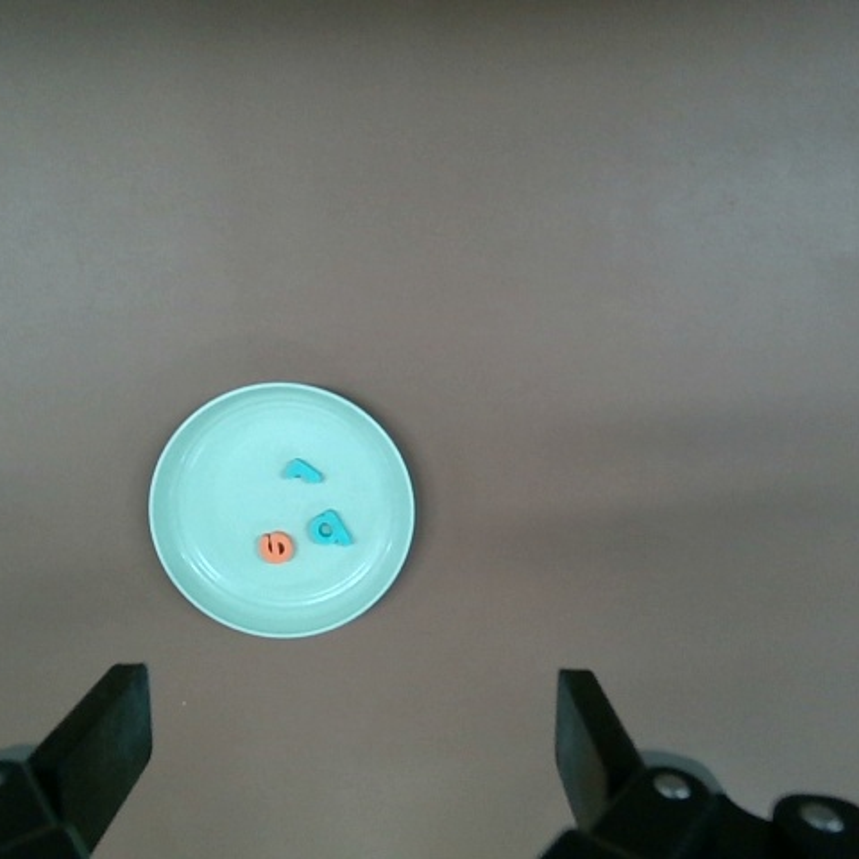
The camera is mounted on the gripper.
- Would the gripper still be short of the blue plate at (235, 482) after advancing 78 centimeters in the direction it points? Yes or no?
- No.
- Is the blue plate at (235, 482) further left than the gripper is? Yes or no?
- Yes.
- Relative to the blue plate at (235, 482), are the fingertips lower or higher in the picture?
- Lower.
